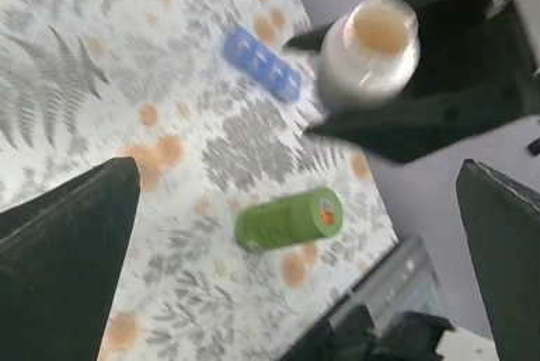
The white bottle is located 13.2 centimeters from the end effector's fingertips.
